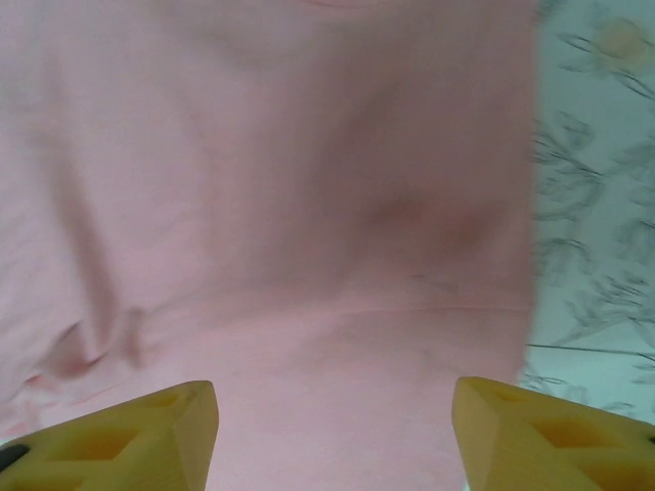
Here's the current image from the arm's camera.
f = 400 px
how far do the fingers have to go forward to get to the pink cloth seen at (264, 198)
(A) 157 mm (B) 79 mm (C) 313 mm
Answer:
(B) 79 mm
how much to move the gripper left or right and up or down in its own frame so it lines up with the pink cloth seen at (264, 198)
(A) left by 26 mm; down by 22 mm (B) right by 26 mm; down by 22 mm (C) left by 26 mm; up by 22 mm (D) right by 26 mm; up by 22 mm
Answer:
(C) left by 26 mm; up by 22 mm
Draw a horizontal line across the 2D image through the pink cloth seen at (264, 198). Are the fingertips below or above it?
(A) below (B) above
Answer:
(A) below
